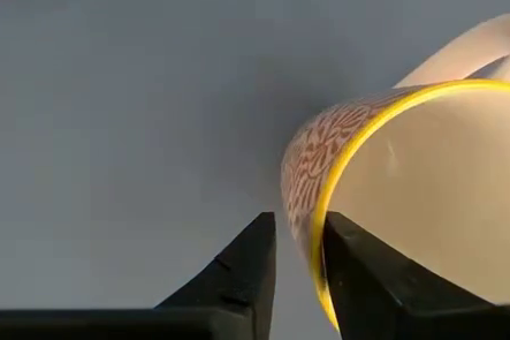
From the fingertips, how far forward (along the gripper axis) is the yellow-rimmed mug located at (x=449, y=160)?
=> 52 millimeters from the fingertips.
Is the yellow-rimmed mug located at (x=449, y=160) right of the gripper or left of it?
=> From what I can see, right.
